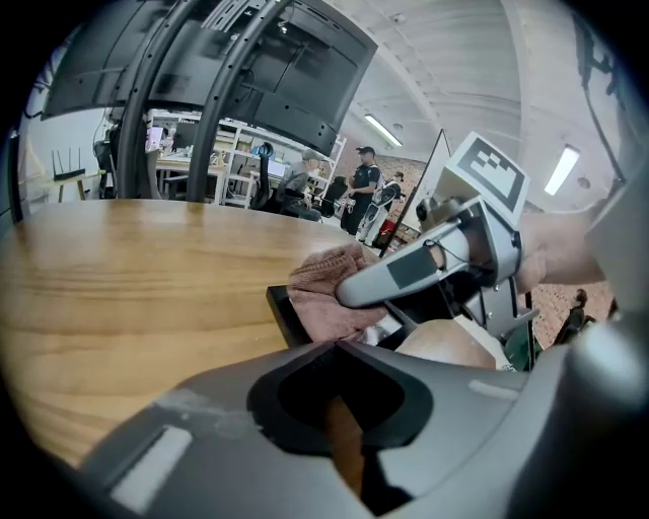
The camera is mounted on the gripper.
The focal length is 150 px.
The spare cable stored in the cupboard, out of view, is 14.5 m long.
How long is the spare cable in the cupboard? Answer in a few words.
14.5 m long
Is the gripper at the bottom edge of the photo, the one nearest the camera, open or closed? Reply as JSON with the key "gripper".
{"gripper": "open"}
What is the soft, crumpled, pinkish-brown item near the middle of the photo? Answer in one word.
Cloth
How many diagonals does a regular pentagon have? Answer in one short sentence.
A regular pentagon has five diagonals.
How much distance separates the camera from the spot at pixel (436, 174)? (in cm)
109.5 centimeters.
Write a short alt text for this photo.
Wrist camera view of a workshop with a wooden table
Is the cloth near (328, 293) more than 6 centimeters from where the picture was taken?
Yes.
